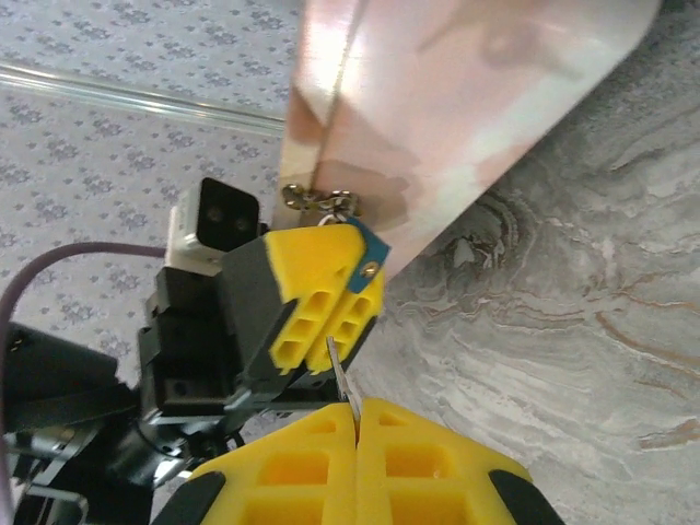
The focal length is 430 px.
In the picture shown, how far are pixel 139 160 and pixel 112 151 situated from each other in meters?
0.048

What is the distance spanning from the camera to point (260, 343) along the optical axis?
166mm

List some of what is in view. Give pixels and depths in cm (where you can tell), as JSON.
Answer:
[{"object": "key", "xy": [345, 381]}, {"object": "padlock", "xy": [365, 249], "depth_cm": 17.4}, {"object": "tin", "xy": [459, 98], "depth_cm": 13.2}]

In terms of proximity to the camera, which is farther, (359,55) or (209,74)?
(209,74)

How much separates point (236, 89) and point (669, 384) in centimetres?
80.5

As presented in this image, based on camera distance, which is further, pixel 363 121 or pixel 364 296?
pixel 364 296

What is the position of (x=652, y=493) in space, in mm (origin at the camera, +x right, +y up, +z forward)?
(105, -81, 148)

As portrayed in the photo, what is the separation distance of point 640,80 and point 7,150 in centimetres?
90.1

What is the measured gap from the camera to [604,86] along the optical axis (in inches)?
7.16

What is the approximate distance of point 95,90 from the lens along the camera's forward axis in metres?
0.774

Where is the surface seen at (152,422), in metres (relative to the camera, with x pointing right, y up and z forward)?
(-0.076, -0.061, 0.161)

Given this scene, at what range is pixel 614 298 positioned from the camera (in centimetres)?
16.9

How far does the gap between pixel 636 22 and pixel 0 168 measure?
90.2 centimetres

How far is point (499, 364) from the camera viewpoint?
9.06 inches

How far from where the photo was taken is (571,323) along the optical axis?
188 mm

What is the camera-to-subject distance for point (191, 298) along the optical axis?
0.195 meters

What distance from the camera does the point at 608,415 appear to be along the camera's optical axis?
167 mm

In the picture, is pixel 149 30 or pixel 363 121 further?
pixel 149 30
